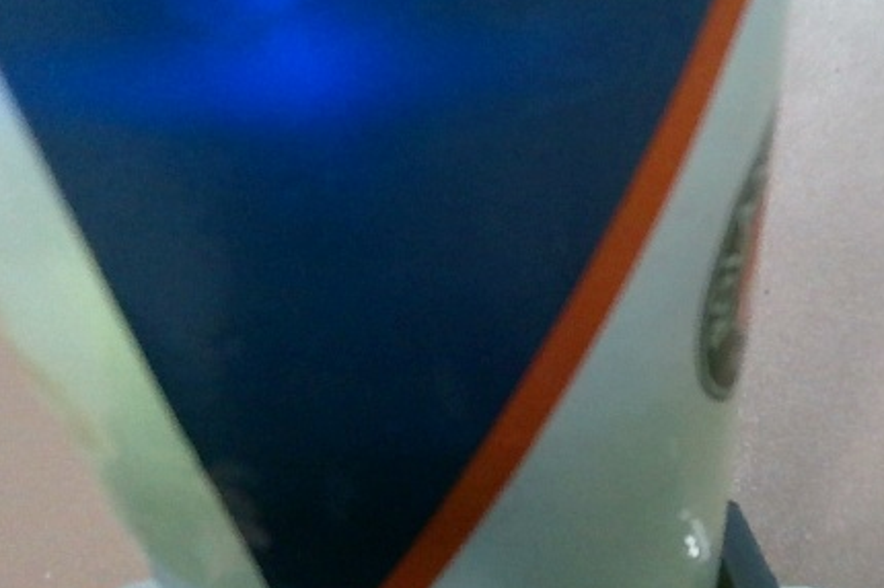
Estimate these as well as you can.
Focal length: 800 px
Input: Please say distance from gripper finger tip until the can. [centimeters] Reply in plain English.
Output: Roughly 13.2 centimeters.
